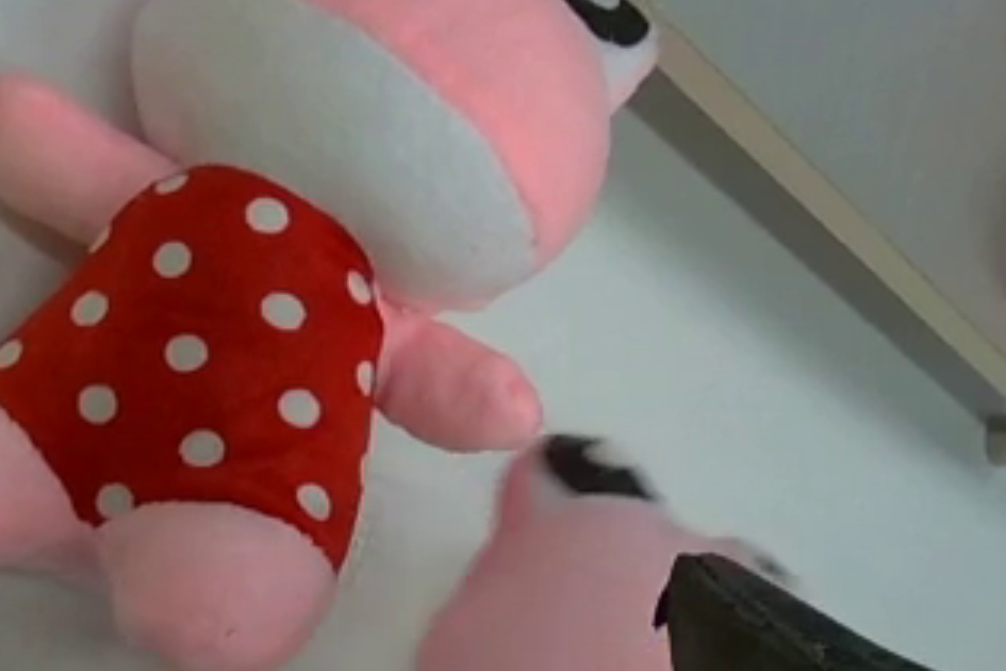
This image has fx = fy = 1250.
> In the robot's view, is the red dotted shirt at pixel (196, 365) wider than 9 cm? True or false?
False.
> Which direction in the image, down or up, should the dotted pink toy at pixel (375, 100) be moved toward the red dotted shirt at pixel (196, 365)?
Down.
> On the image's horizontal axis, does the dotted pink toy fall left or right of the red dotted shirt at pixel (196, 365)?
Right.
